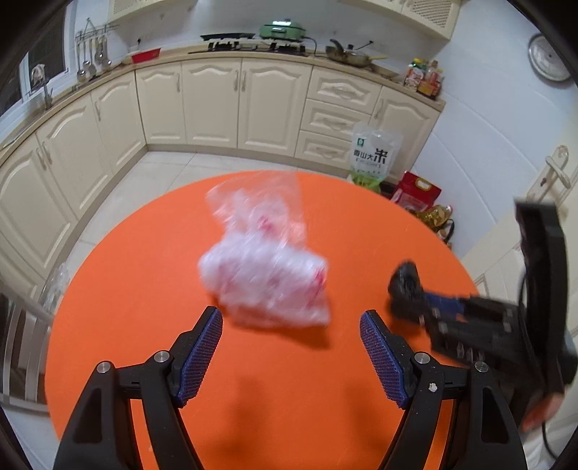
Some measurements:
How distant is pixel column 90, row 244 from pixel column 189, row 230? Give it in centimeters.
132.7
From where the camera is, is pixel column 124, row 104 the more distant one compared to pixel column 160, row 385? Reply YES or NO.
YES
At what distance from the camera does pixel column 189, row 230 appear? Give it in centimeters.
29.8
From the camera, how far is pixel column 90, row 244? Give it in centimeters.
104.5
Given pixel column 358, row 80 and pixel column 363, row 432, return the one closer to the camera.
pixel column 363, row 432
